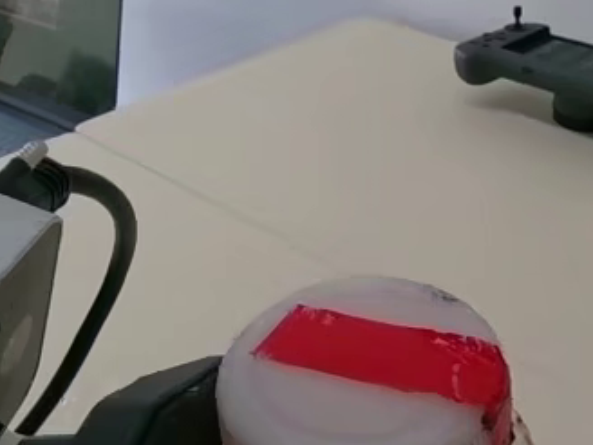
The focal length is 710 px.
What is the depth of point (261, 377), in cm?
9.0
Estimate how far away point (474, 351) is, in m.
0.091
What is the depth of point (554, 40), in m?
0.627
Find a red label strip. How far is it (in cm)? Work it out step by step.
Pixel: (398, 357)
Edge pixels: (294, 306), (511, 423)
Span in the image = sqrt((511 - 294)**2 + (423 - 306)**2) = 247 px
Physical span ~ 3.3 cm
Depth = focal length * physical span / span in the image = 710 * 3.3 / 247 = 9.5 cm
